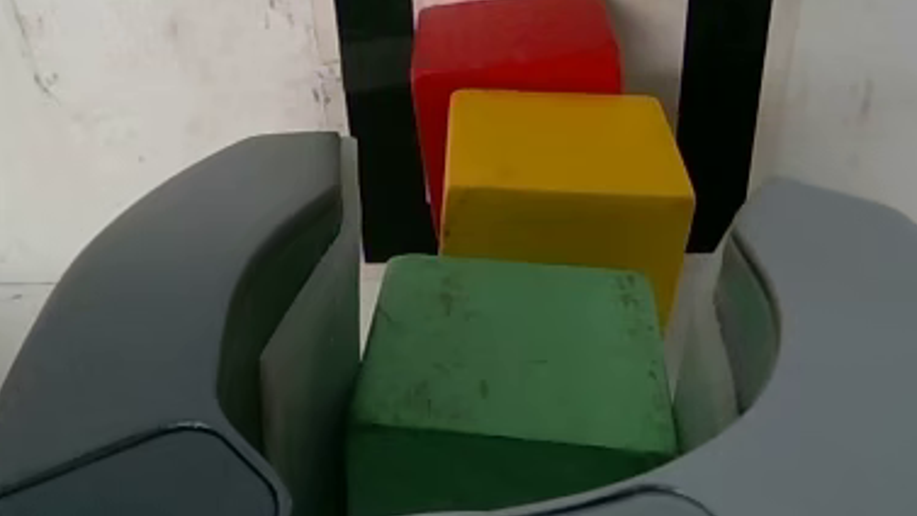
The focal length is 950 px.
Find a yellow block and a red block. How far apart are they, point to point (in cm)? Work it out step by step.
Yellow block: at (589, 171), depth ≈ 15.5 cm
Red block: at (546, 42), depth ≈ 19.1 cm
Gap across the image ≈ 3.0 cm
Depth gap = 19.1 - 15.5 = 3.6 cm
Straight-line distance = √(gap across the image² + depth gap²) = √(3.0² + 3.6²) = 4.7 cm
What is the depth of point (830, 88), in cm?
21.8
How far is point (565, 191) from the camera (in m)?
0.151
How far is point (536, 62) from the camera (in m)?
0.185
